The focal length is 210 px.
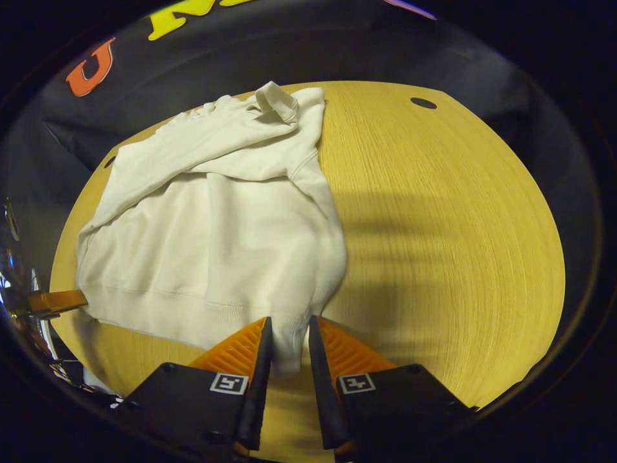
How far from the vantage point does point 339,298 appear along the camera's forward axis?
15.0 centimetres

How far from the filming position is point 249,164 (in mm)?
209

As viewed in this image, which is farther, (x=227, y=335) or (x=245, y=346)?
(x=227, y=335)

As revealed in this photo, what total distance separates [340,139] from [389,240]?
0.164 m

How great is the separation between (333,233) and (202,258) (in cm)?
12.0

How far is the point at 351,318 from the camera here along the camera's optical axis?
141mm

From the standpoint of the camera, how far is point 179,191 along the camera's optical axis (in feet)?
0.705

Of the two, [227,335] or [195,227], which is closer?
[227,335]

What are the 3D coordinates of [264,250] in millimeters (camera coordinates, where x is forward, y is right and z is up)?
(165, -36, -18)

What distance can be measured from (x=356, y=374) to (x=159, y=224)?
247 mm

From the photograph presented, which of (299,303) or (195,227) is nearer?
(299,303)

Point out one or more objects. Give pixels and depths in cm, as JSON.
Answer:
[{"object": "garment", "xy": [212, 231], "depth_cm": 17.1}]

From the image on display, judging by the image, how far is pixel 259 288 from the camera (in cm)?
14.9

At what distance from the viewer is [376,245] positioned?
16.6cm

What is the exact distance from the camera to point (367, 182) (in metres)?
0.200

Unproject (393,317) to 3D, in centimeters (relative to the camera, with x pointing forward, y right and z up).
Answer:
(13.6, 6.7, -7.3)

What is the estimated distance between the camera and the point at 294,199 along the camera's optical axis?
0.188m

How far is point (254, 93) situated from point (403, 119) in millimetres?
362
